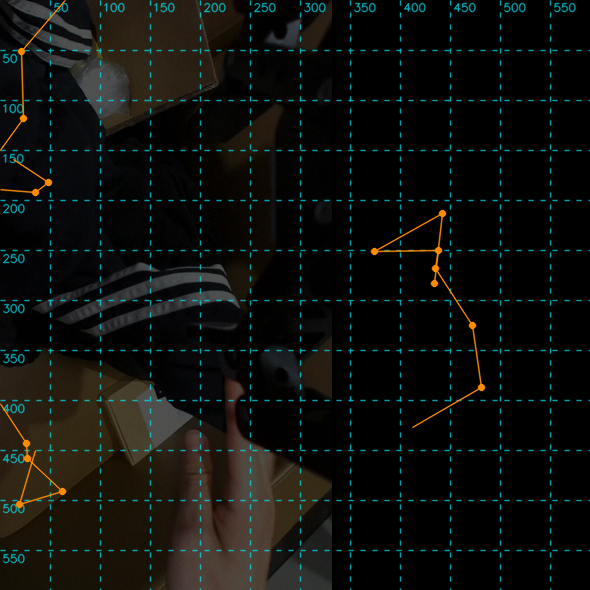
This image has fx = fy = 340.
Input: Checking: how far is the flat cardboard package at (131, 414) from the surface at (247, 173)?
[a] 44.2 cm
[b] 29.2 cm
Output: [a]
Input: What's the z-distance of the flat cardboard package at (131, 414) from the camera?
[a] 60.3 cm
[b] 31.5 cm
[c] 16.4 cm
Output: [a]
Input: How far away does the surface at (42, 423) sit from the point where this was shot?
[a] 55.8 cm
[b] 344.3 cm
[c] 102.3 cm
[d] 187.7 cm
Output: [a]
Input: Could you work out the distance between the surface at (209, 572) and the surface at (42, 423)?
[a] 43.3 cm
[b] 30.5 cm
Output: [a]
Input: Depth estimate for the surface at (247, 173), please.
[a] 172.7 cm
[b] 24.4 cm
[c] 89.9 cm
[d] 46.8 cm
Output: [d]
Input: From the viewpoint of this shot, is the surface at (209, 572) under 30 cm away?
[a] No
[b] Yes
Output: [b]
